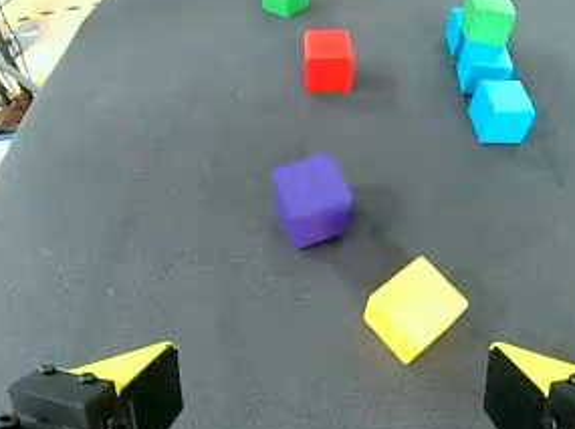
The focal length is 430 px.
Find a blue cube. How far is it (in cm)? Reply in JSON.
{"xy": [503, 113], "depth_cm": 23.7}
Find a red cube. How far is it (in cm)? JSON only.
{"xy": [327, 49], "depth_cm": 25.6}
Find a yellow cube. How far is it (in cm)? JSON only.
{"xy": [418, 305], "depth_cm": 16.5}
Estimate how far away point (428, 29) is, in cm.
32.9
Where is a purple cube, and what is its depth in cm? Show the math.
Position in the image: (315, 196)
Edges: (301, 160), (327, 238)
Size in pixels = sqrt((327 - 301)**2 + (238 - 160)**2) = 82 px
Real size ~ 3.9 cm
Depth = focal length * real size / size in pixels = 430 * 3.9 / 82 = 20.5 cm
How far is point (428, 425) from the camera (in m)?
0.16
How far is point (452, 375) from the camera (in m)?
0.18
